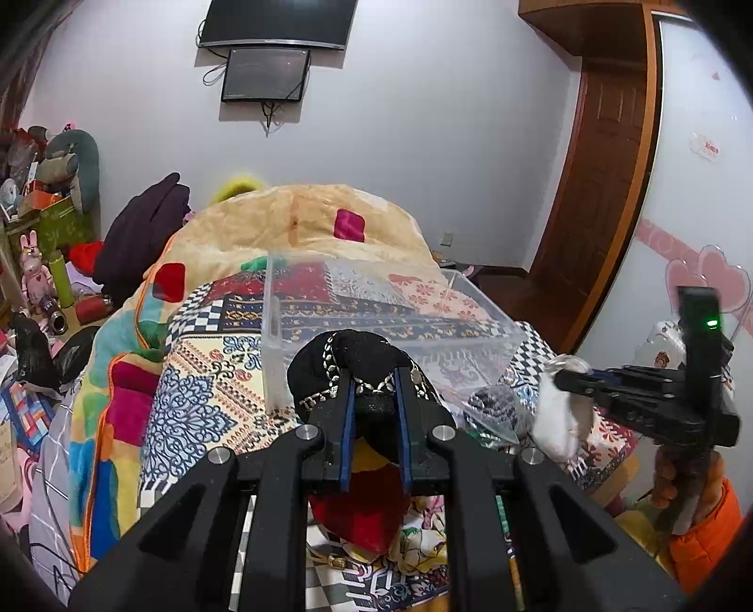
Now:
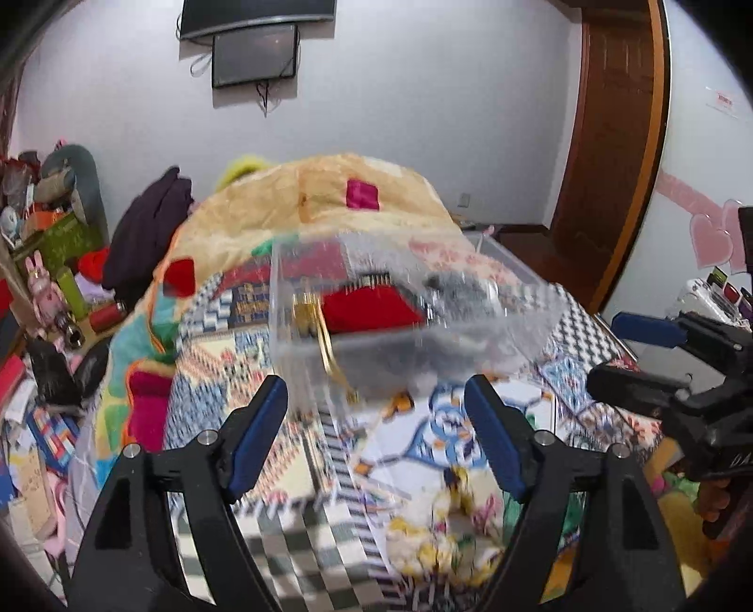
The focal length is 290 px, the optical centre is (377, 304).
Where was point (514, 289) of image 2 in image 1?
[482, 324]
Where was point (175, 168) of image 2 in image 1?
[176, 175]
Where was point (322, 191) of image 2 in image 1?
[312, 217]
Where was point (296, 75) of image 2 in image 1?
[301, 100]
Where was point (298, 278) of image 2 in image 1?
[284, 296]
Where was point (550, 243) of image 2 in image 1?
[529, 284]
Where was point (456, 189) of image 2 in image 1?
[442, 227]
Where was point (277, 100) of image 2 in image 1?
[280, 122]
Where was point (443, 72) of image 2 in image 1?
[440, 113]
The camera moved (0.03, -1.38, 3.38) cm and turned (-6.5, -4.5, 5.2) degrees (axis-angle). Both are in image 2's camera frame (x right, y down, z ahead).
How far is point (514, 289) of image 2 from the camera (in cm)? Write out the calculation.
In image 1: (482, 324)
Lens distortion: too large to triangulate
Depth by eye ~ 30.2 cm
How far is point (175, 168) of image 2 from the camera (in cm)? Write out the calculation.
In image 1: (176, 175)
Lens distortion: too large to triangulate
Depth by eye ~ 71.7 cm
